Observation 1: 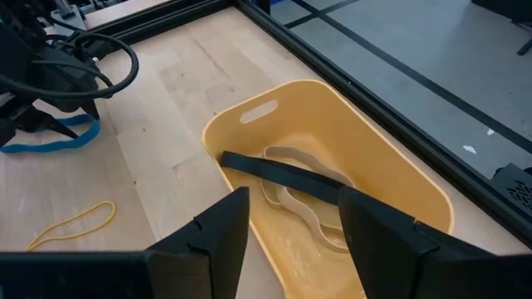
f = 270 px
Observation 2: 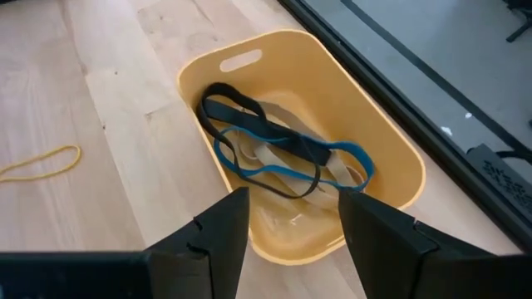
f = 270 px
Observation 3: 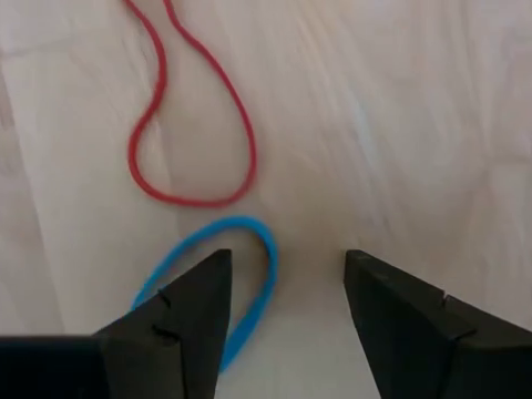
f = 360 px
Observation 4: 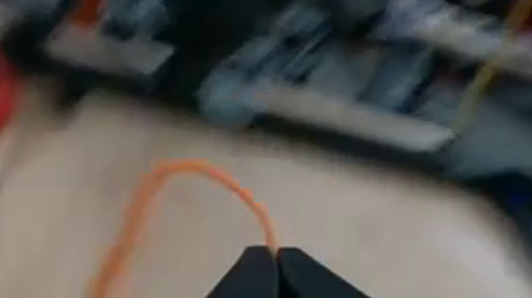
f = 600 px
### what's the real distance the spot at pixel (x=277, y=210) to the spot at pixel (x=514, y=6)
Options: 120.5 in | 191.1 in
120.5 in

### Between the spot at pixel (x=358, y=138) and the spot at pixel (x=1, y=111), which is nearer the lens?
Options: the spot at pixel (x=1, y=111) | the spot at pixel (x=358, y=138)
the spot at pixel (x=1, y=111)

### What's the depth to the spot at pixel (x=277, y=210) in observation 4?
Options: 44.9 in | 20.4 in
20.4 in

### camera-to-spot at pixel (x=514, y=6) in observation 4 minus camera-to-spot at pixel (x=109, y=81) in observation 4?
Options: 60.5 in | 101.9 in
101.9 in

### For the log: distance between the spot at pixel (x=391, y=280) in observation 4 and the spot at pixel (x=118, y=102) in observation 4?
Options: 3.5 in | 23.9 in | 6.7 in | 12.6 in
12.6 in

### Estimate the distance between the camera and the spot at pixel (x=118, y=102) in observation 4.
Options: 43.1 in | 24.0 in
24.0 in

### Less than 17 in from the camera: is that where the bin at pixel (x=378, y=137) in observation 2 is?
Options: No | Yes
Yes

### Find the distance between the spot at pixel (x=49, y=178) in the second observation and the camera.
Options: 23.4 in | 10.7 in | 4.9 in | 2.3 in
10.7 in

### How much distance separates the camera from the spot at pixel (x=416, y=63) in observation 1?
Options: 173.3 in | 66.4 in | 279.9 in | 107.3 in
66.4 in

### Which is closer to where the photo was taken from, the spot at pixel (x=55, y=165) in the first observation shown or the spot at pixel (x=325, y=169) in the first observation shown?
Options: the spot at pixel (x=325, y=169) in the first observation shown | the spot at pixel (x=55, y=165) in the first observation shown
the spot at pixel (x=325, y=169) in the first observation shown

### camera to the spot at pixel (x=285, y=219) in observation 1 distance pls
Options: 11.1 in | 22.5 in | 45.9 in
11.1 in

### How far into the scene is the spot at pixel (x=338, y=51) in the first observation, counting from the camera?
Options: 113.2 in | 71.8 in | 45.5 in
71.8 in

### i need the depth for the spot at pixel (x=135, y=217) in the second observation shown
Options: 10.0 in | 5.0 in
10.0 in

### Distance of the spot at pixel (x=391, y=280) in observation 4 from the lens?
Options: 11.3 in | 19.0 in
19.0 in

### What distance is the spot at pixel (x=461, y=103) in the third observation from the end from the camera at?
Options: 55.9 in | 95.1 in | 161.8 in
55.9 in

